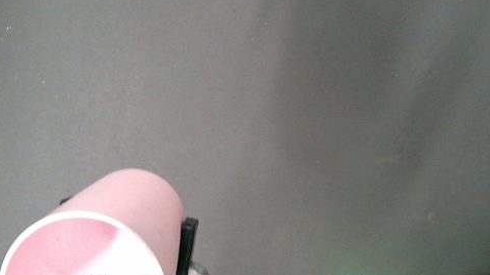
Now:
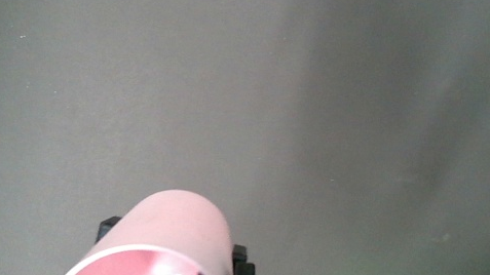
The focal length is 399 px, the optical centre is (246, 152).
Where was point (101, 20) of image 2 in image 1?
[85, 9]
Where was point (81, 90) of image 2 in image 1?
[69, 80]
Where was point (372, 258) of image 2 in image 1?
[359, 237]
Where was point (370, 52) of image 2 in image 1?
[350, 36]
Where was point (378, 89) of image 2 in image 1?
[359, 72]
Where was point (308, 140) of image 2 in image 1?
[292, 123]
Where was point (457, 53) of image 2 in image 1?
[436, 35]
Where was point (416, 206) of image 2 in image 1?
[400, 186]
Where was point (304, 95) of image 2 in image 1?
[287, 80]
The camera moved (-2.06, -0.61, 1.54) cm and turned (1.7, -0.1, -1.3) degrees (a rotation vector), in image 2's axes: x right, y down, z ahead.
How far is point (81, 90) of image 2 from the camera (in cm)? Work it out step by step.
In image 1: (69, 80)
Lens distortion: small
With the camera's turn undone = (69, 80) rotated by (-1.7, 0.1, 1.3) degrees = (72, 88)
Shift in x = 72 − 81 = -9 px, too small to triangulate
Estimated depth ≈ 56.2 cm
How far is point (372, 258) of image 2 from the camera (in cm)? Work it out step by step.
In image 1: (359, 237)
Lens distortion: small
With the camera's turn undone = (359, 237) rotated by (-1.7, 0.1, 1.3) degrees = (358, 252)
Shift in x = 358 − 372 = -14 px
Pixels from centre = 358 − 246 = 112 px
Depth = (focal length × move right − pixels from centre × move ahead) / shift = (399 × (-2.06) − 112 × 1.54) / (-14) = (-821.94 − 172.48) / (-14) = -994.42 / (-14) = 71.0 cm
